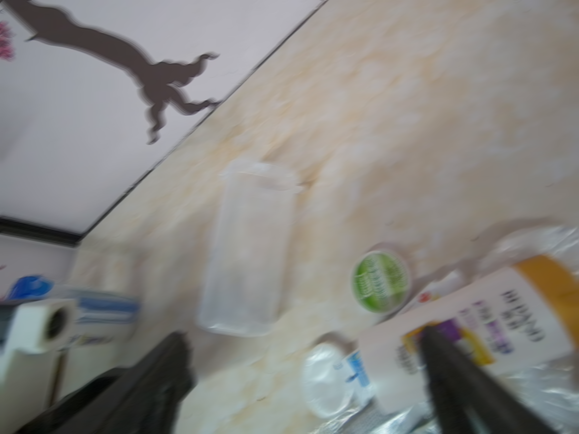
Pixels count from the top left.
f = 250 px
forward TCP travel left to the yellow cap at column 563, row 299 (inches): 1.4
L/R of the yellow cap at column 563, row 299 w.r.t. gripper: right
